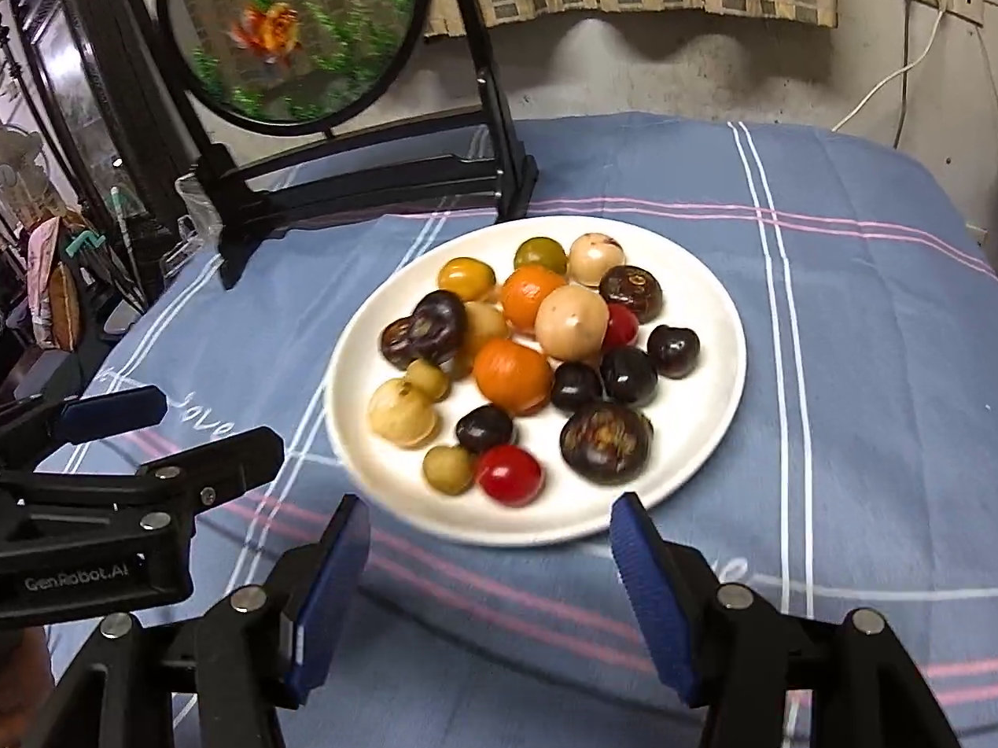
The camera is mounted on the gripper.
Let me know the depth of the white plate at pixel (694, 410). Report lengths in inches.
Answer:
10
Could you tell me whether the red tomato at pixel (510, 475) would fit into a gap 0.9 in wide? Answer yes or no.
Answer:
No.
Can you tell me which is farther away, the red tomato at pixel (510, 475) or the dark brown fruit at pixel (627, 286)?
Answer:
dark brown fruit
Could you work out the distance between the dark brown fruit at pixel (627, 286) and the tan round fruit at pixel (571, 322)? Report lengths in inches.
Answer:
3
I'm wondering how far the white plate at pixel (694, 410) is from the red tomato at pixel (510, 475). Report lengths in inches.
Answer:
4
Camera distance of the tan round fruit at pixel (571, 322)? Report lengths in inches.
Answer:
10
